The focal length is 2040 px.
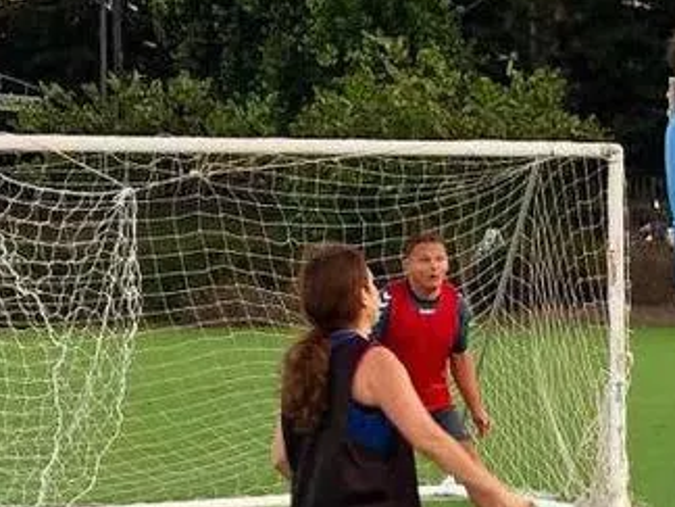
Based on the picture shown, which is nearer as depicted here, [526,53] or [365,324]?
[365,324]

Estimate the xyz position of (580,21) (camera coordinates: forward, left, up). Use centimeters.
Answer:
(6148, -729, 695)

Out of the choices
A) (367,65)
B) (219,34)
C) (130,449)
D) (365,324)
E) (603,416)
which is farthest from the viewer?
(219,34)

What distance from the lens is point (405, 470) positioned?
238 inches

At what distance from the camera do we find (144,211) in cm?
2622

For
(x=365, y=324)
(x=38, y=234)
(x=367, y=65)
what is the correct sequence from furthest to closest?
1. (x=367, y=65)
2. (x=38, y=234)
3. (x=365, y=324)

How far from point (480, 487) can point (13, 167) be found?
1338 cm

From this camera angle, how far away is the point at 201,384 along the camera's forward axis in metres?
22.0

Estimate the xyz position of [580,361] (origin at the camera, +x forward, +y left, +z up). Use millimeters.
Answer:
(16298, -1947, -866)

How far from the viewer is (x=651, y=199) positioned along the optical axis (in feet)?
142

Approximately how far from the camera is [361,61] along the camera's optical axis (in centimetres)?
4594

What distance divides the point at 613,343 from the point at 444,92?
25152mm

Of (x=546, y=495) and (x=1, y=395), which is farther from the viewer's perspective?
(x=1, y=395)

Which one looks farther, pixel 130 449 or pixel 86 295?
pixel 86 295

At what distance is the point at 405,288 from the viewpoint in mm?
10922

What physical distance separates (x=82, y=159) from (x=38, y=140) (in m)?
7.66

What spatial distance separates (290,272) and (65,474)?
347 inches

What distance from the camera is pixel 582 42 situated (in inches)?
2395

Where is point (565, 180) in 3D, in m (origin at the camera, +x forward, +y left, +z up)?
(16.92, -1.89, 0.61)

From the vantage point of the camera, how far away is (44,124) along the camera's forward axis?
4197 centimetres

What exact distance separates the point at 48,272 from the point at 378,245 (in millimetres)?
7485

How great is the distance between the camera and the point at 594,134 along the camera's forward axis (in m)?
37.9

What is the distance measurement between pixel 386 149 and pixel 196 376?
914 cm
